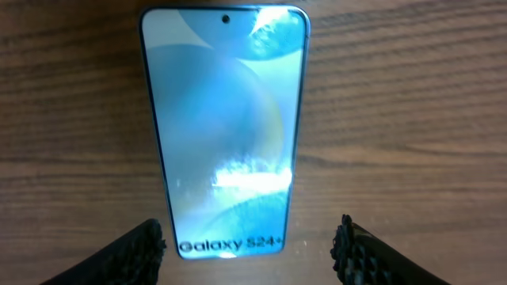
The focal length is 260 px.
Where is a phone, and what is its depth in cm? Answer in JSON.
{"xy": [224, 52], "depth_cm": 11.6}
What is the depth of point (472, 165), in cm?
18.1
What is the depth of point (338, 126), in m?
0.152
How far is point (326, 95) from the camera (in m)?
0.142
